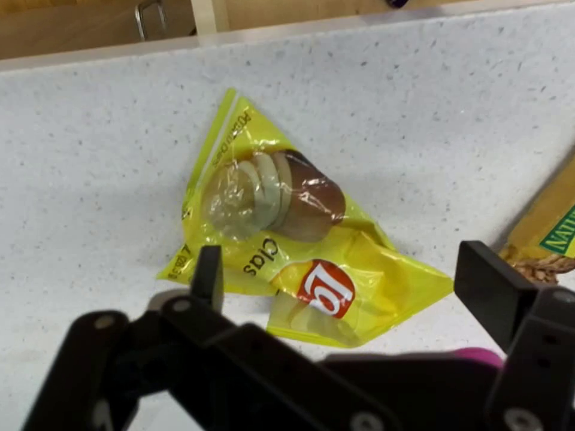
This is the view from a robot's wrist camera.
What's the depth to pixel <336, 372>? Reply in plain English.
I'd estimate 0.093 m.

between pixel <478, 248> and pixel <553, 412> which is further from camera
Reply in plain English.
That's pixel <478, 248>.

what's the real distance pixel <11, 230> to pixel <478, 248>
Reply in plain English.
Approximately 0.267 m.

Which of the two, pixel <132, 67> or pixel <11, 230>, is further from the camera? Reply in plain English.
Pixel <11, 230> is the farther one.

In this image, is pixel <188, 228> over 0.3 m away from the camera? (yes/no)
No

Camera distance of pixel <548, 354>? Reply in plain English.
Its depth is about 0.093 m.

Say how far pixel <548, 354> is from pixel <132, 67>. Reply in plain English.
They're about 0.209 m apart.

